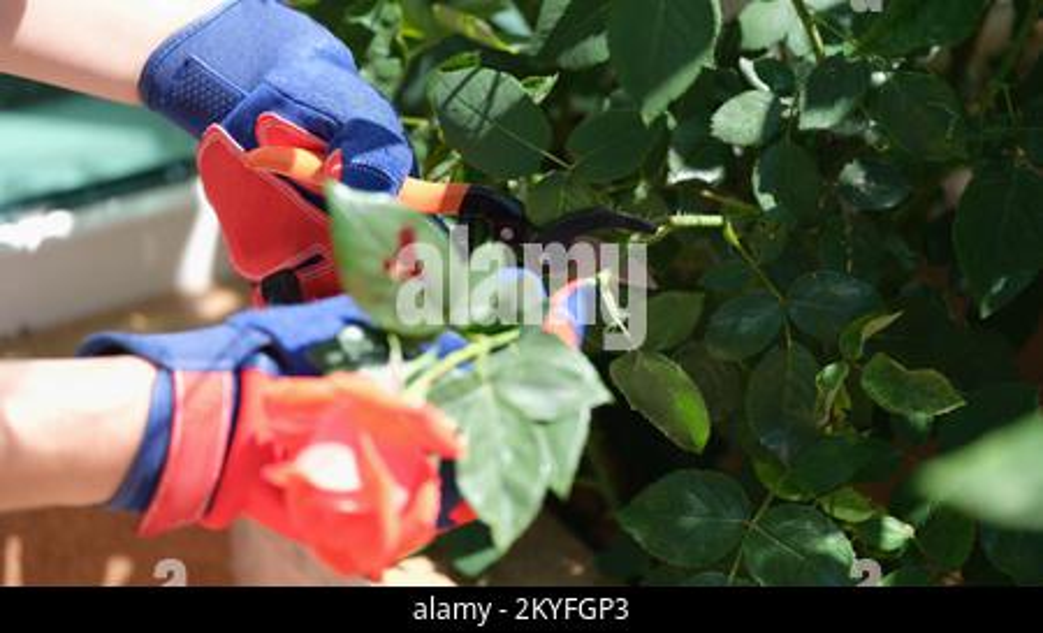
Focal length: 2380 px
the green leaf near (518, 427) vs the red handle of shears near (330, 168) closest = The green leaf
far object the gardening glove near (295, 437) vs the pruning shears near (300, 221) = The pruning shears
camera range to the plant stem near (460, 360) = 96 cm
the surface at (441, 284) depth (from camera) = 97 cm
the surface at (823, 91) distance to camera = 120 cm
